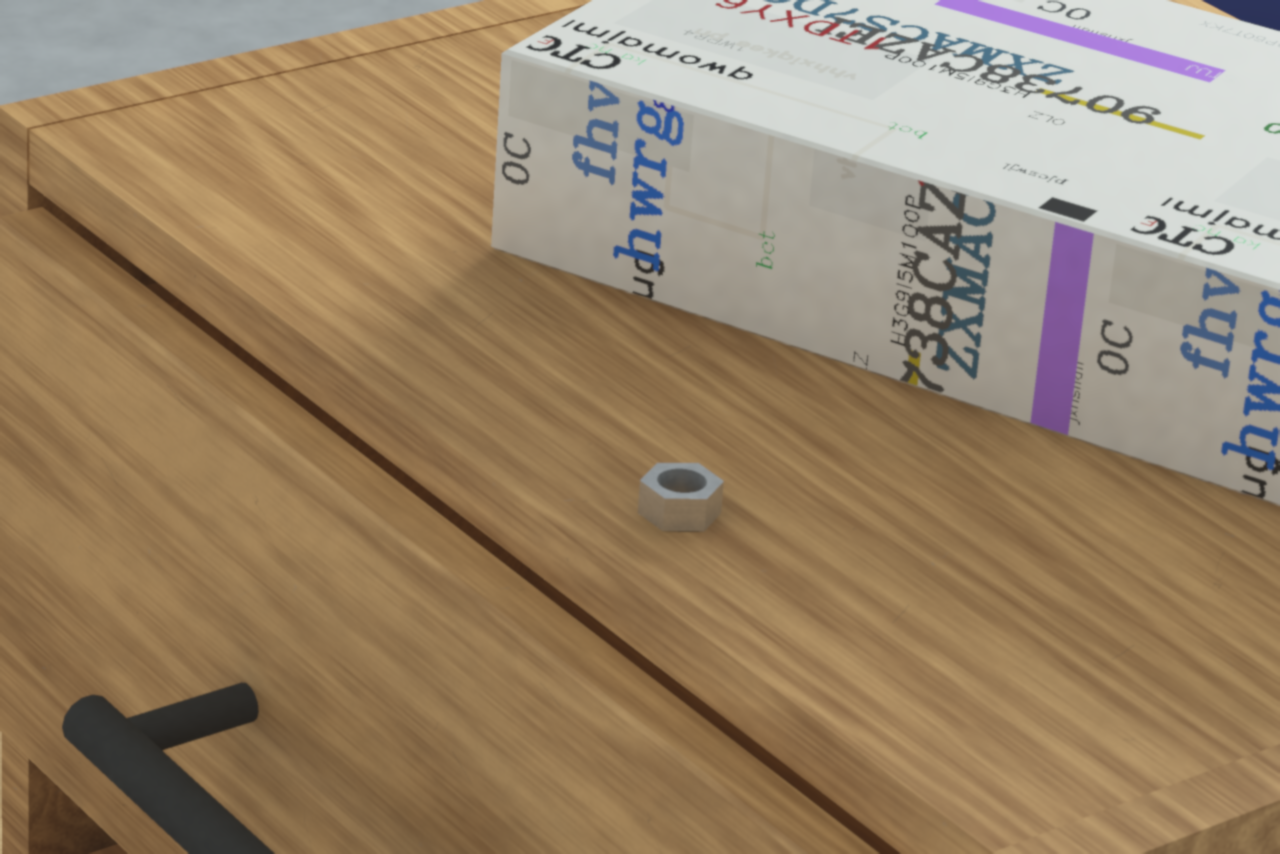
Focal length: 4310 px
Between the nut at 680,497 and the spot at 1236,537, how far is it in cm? I get 10.0 cm.
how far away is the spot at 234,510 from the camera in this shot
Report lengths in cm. About 82.2 cm from the camera.
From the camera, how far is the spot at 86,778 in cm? It's roughly 90.4 cm from the lens.
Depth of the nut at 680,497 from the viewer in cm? 75.0 cm or so.
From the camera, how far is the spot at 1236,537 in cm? It's 76.4 cm away.
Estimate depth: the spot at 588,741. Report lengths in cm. I'd estimate 73.7 cm.
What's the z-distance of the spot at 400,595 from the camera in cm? It's roughly 77.8 cm from the lens.
